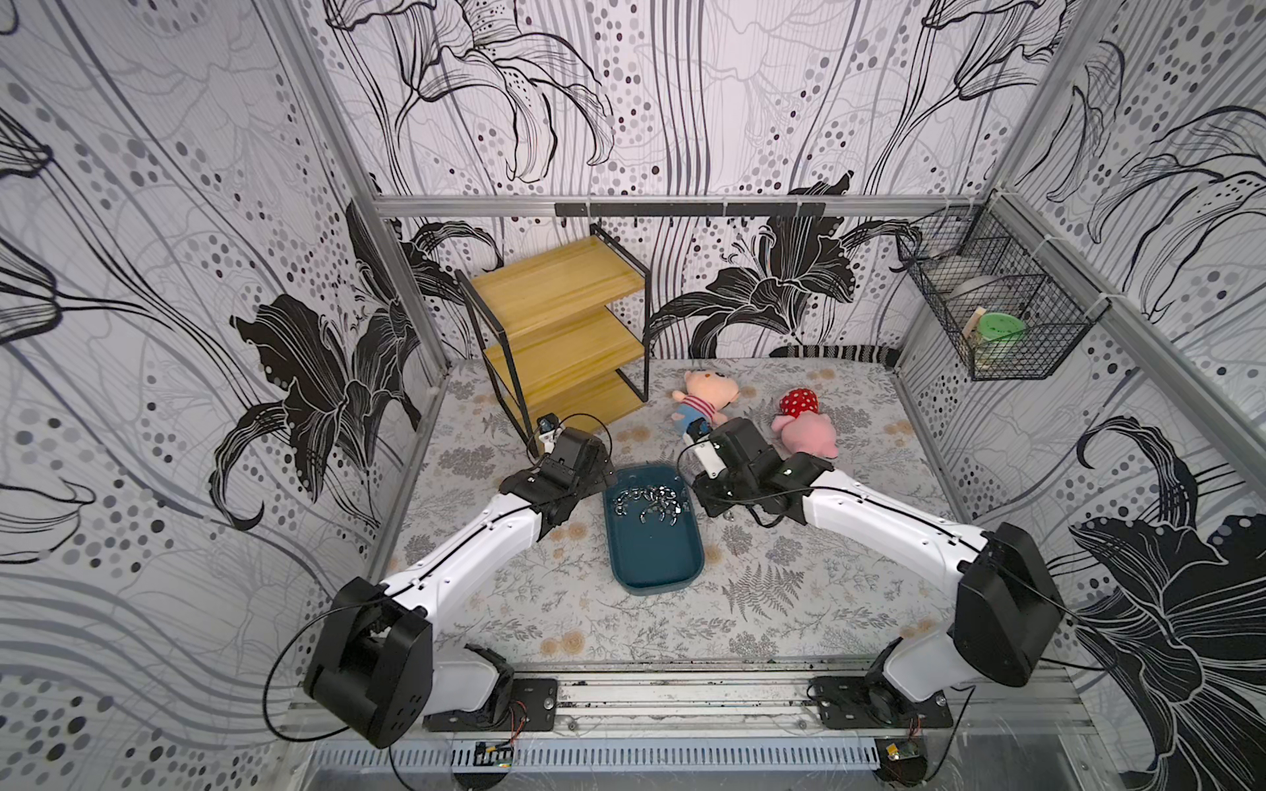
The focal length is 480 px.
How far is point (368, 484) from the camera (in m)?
0.968
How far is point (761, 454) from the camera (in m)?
0.653
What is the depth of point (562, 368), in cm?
99.1
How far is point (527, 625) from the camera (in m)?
0.837
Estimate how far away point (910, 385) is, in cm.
124.3
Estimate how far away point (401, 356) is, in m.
1.087
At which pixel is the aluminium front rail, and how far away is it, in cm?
(612, 703), 76.8 cm
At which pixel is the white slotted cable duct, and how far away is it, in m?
(417, 753), 0.719 m
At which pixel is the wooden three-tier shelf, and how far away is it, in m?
(564, 330), 1.071 m
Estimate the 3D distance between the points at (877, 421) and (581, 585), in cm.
75.7
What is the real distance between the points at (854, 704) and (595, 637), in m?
0.422
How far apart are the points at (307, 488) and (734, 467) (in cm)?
69.4
